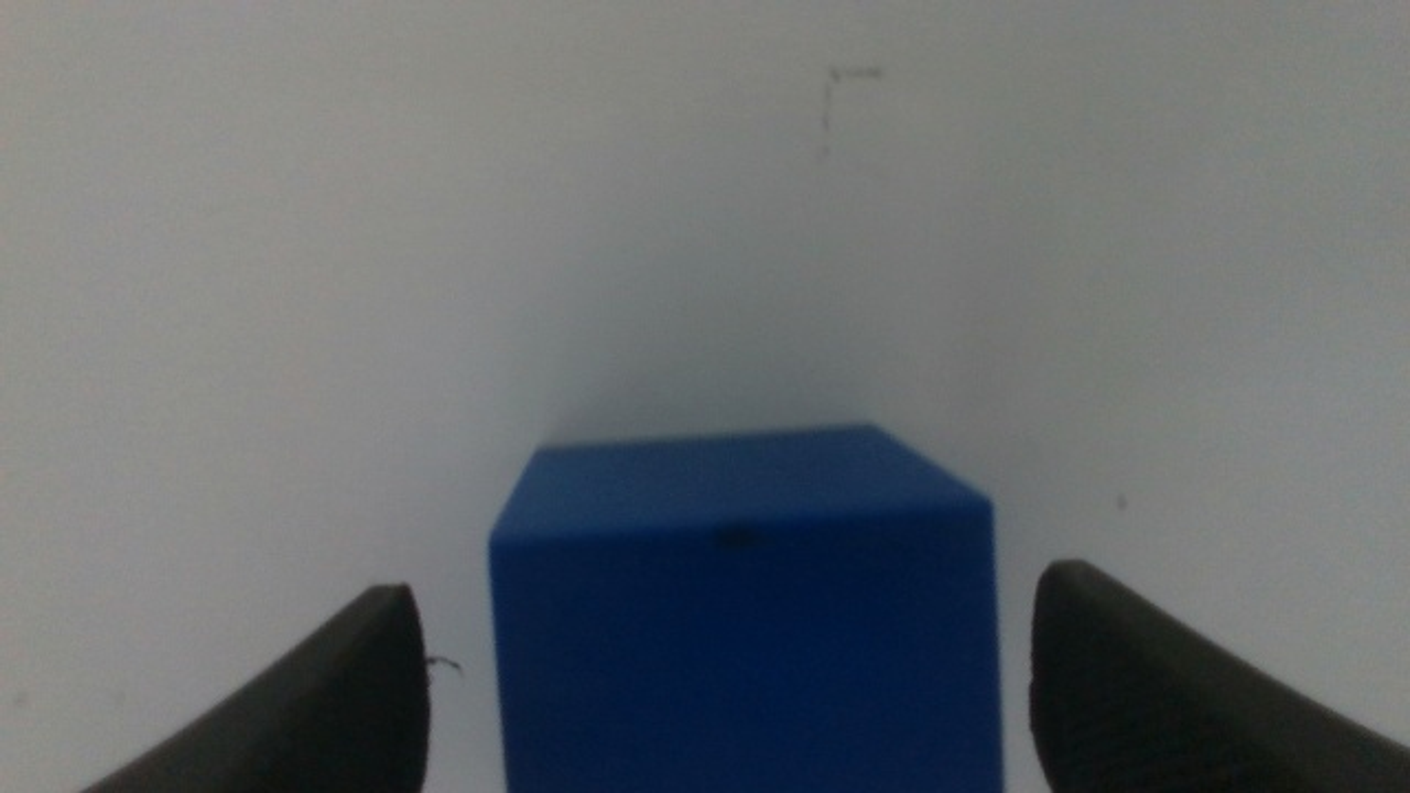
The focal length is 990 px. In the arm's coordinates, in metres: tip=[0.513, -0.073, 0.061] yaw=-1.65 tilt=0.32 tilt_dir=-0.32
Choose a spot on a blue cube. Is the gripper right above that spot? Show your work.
Blue cube: at (745, 611)
Where the gripper would land: (747, 641)
Offset right in the picture ≈ -0.002 m
Offset up in the picture ≈ 0.008 m
Picture right, in the arm's axes = (cos(yaw), sin(yaw)) = (cos(-1.65), sin(-1.65)) = (-0.079, -0.997)
Picture up, in the arm's axes = (-sin(yaw), cos(yaw)) = (0.997, -0.079)
Move = offset right × picture right + offset up × picture up = -0.002 × (-0.079, -0.997) + 0.008 × (0.997, -0.079) = (0.008, 0.001) m
Target = tip + move = (0.513, -0.073) + (0.008, 0.001) = (0.521, -0.072) m
Distance to move = √(0.008² + 0.001²) = 0.008 m
Lined up (within 0.02 m)? 0.008 < 0.02, so yes
